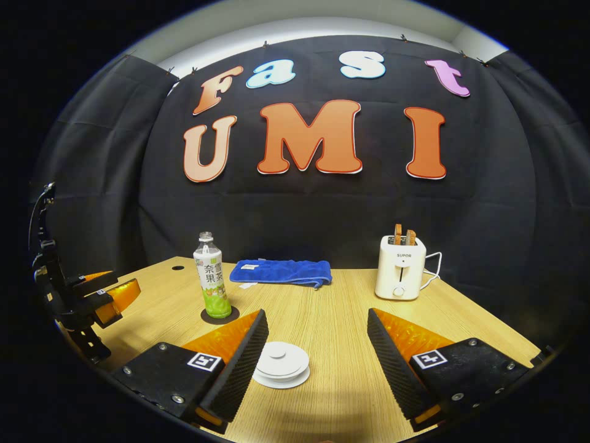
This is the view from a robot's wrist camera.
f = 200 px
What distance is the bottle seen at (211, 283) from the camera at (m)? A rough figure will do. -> about 0.35 m
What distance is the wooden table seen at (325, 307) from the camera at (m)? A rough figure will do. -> about 0.44 m
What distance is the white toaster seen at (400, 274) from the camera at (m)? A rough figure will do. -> about 0.42 m
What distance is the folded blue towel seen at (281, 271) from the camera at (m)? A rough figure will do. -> about 0.64 m
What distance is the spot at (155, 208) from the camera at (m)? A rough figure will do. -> about 0.88 m
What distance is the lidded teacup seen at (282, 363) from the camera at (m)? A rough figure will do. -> about 0.18 m
